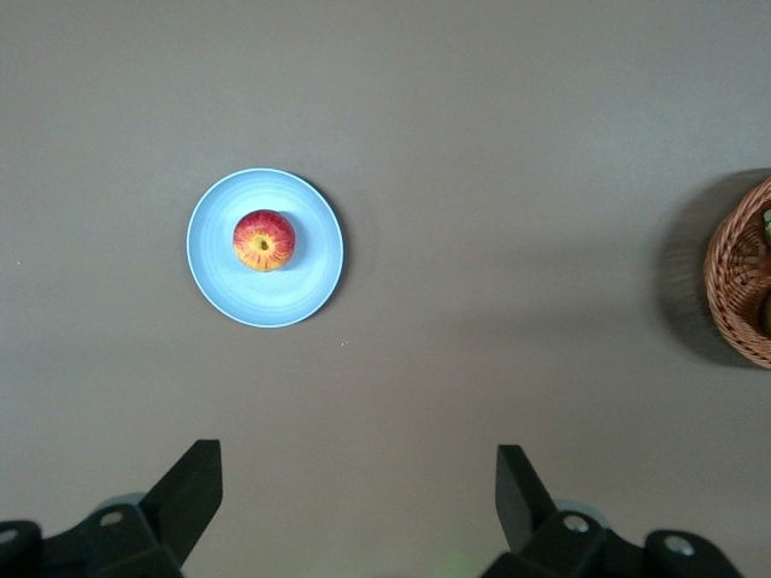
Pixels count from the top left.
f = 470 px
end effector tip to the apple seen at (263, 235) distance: 414 mm.
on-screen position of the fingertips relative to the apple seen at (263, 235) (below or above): Below.
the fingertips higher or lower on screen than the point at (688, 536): Higher.
